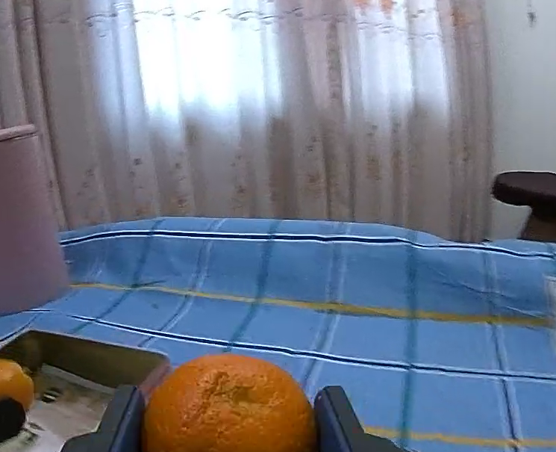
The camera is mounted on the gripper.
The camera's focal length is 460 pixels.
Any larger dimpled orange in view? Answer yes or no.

Yes

